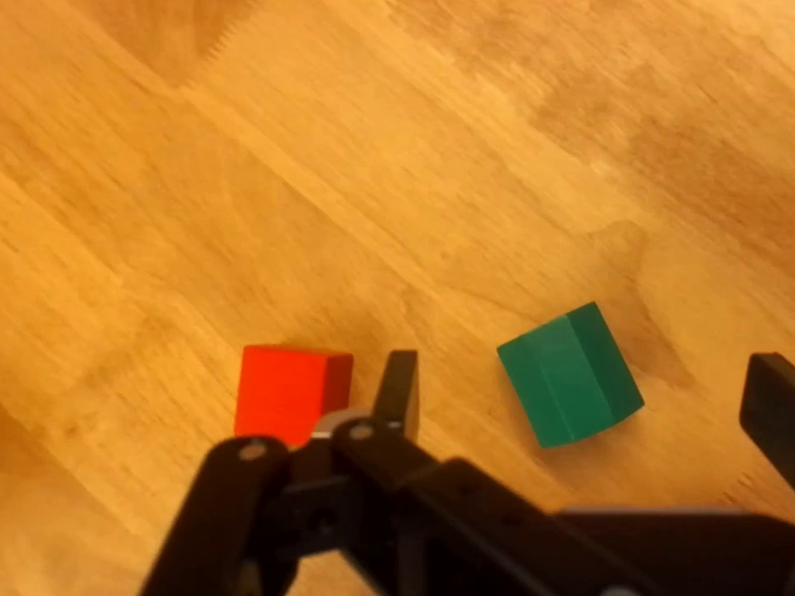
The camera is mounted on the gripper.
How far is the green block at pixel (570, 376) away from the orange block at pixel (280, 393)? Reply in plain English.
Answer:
The estimated distance from the orange block at pixel (280, 393) to the green block at pixel (570, 376) is 0.103 m.
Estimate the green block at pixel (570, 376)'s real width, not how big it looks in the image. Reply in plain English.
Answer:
The span of the green block at pixel (570, 376) from edge to edge is 0.037 m.
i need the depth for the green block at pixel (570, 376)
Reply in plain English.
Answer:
The scene depth at the green block at pixel (570, 376) is 0.193 m.
